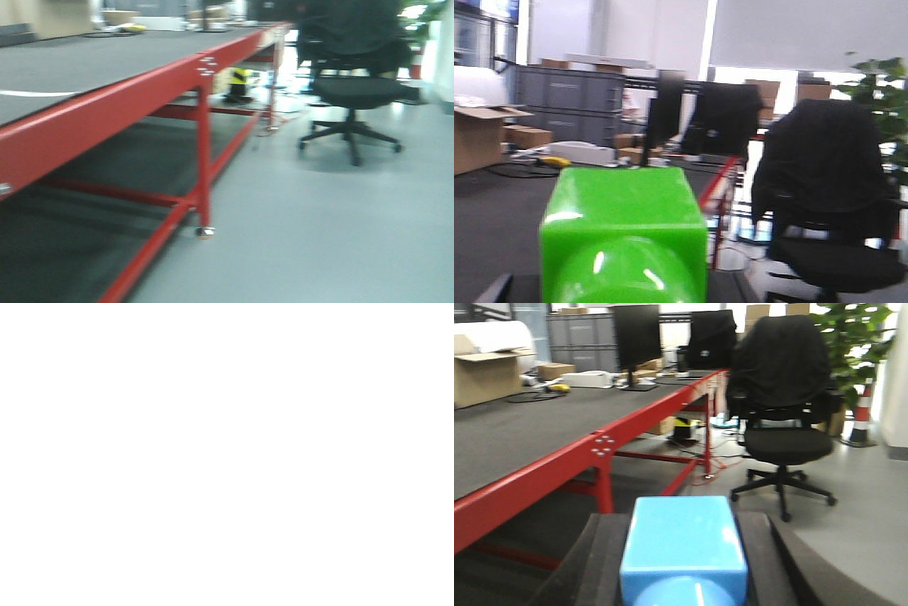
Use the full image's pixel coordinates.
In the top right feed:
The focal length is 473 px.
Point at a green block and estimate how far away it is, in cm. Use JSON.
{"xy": [625, 220], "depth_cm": 9.4}
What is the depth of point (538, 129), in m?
2.558
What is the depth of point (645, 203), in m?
0.103
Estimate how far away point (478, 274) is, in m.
0.908
